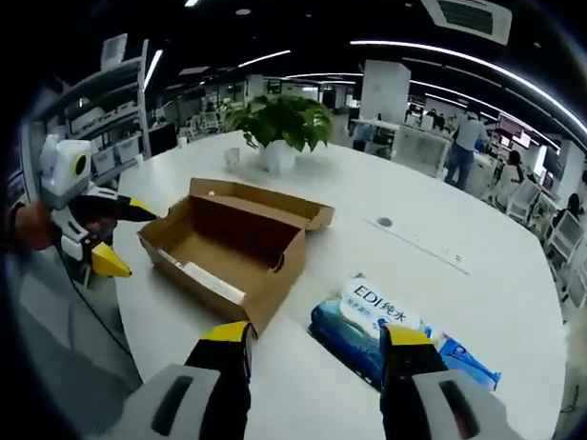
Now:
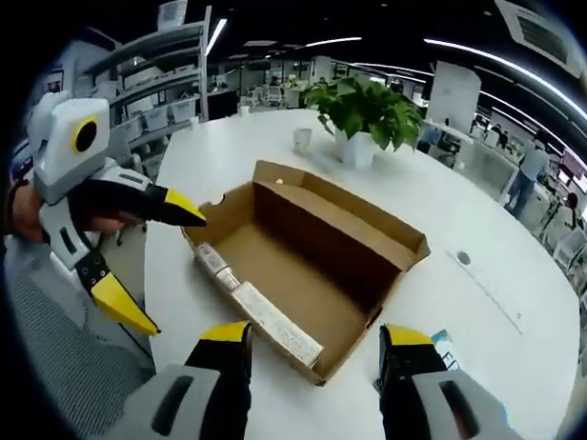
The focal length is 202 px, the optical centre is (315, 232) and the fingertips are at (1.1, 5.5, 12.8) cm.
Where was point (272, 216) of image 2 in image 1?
[207, 220]
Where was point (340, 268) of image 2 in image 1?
[262, 244]
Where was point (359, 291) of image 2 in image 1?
[276, 257]
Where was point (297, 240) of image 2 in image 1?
[229, 233]
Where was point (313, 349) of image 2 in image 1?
[236, 296]
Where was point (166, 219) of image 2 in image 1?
[131, 218]
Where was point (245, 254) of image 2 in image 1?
[193, 257]
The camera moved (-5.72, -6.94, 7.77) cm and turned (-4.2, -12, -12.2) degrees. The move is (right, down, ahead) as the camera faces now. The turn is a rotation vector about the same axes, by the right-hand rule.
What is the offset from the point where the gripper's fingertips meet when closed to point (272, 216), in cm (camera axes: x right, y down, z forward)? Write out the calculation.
Match in image 1: (207, 220)
Lens distortion: too large to triangulate
Depth by eye: about 34.9 cm
Right of the camera: about -7.6 cm
Down from the camera: about -2.8 cm
From the fingertips = (right, down, depth) - fingertips = (-7.6, -2.8, 34.9) - (1.1, 5.5, 12.8) = (-8.7, -8.3, 22.1) cm
Would closing now pinch that exact spot? no
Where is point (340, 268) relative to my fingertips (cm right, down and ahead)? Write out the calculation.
Match in image 1: (262, 244)
Lens distortion: small
Corrected for the turn = (262, 244) rotated by (4.2, 12, 12.2) degrees = (305, 222)
Disparity in y = 222 - 268 = -46 px
Pixels from centre = 222 - 232 = -10 px
Depth = (focal length * move down - pixels from centre * move ahead) / disparity = (202 * (-6.94) - (-10) * 7.77) / (-46) = (-1401.88 - (-77.7)) / (-46) = -1324.18 / (-46) = 28.8 cm
Right of the camera = (x - centre x) * depth / focal length = (340 - 315) * 28.8 / 202 = 3.6 cm
Down from the camera = (y - centre y) * depth / focal length = (268 - 232) * 28.8 / 202 = 5.1 cm
From the fingertips = (right, down, depth) - fingertips = (3.6, 5.1, 28.8) - (1.1, 5.5, 12.8) = (2.5, -0.4, 16.0) cm
Would closing now pinch that exact spot? no
